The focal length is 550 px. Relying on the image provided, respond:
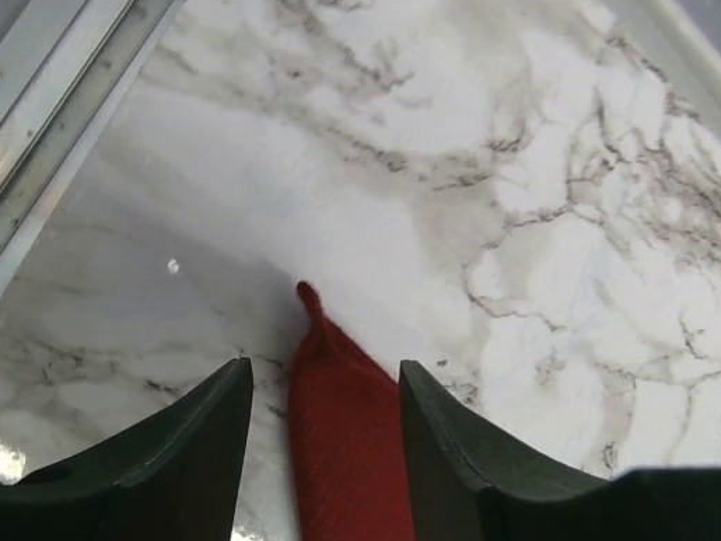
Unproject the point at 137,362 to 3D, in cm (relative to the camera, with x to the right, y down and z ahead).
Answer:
(-6.9, 2.8, 16.7)

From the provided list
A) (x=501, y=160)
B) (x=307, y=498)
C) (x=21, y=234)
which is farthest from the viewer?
(x=501, y=160)

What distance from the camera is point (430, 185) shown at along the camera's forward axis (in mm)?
203

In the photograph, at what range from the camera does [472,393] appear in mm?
219

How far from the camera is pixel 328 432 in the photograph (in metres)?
0.189

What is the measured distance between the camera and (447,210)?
207mm

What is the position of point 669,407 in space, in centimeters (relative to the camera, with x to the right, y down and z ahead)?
(15.3, 6.7, 26.8)

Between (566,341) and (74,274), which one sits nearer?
(74,274)

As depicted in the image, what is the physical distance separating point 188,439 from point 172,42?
12.5cm

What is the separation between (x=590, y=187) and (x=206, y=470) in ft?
0.650

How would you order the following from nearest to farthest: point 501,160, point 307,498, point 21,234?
point 21,234, point 307,498, point 501,160

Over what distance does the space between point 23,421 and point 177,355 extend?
47 millimetres

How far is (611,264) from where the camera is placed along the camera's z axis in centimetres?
24.3

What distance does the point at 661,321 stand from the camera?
0.851 ft

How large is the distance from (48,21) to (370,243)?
0.393 ft

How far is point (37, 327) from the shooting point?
0.155m

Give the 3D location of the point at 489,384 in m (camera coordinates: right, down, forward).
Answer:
(0.052, 0.047, 0.222)

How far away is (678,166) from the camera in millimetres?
255

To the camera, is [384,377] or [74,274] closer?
[74,274]

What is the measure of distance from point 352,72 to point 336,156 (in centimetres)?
2.8

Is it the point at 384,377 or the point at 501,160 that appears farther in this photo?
the point at 501,160

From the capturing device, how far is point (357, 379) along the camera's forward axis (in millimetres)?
188

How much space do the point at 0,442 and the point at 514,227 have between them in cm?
19.1
